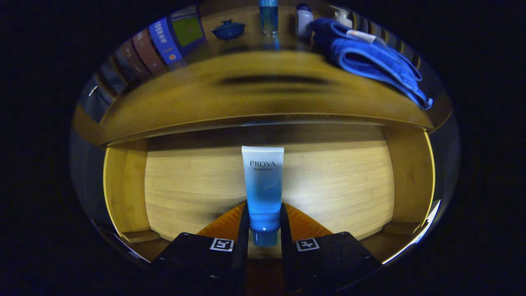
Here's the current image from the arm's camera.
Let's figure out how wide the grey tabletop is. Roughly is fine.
Not visible.
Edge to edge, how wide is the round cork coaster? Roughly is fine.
Not in this picture.
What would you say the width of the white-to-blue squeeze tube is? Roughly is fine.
Approximately 33 millimetres.
